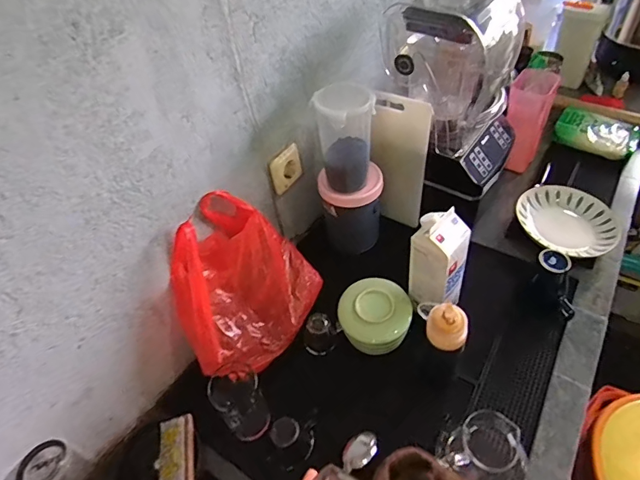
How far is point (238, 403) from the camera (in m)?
0.638
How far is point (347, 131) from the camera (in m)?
0.758
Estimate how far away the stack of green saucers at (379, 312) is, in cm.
80.2
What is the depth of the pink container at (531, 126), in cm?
112.2
